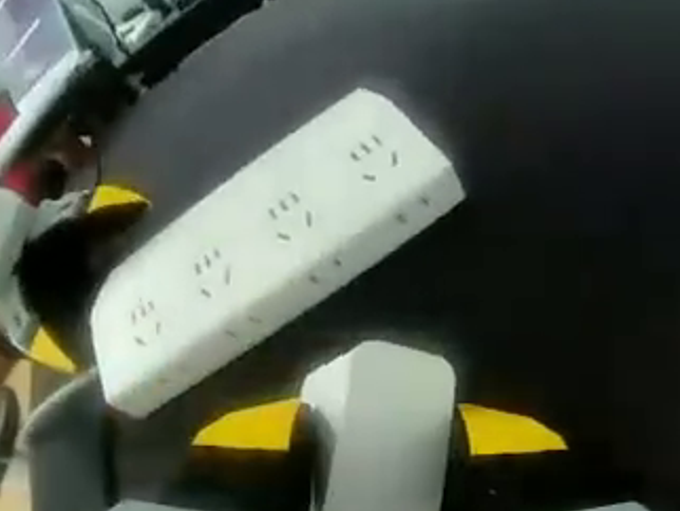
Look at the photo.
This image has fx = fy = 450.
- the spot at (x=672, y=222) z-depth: 13.3 cm
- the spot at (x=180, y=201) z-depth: 32.4 cm
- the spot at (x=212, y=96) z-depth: 44.4 cm
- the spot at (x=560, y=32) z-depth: 23.0 cm
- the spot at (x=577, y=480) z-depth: 7.0 cm
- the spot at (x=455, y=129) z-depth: 22.3 cm
